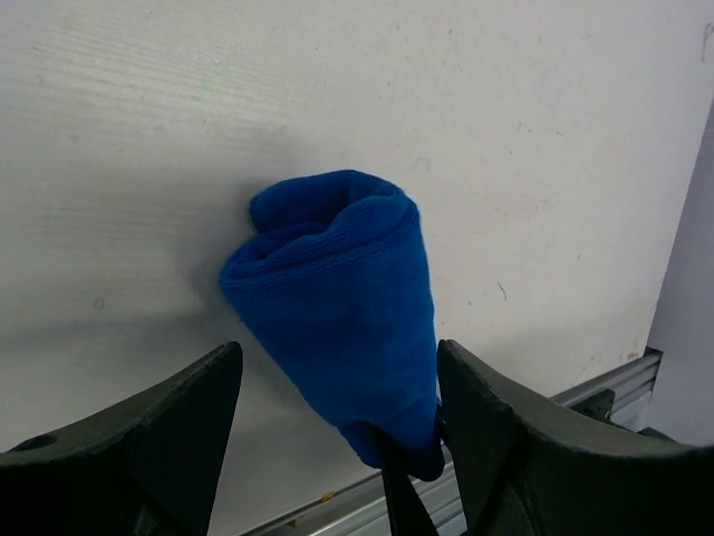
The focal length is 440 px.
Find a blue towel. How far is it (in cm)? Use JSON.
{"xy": [328, 287], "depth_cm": 16.3}
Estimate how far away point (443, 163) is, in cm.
29.0
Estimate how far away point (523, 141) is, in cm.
34.1
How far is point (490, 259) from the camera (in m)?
0.35
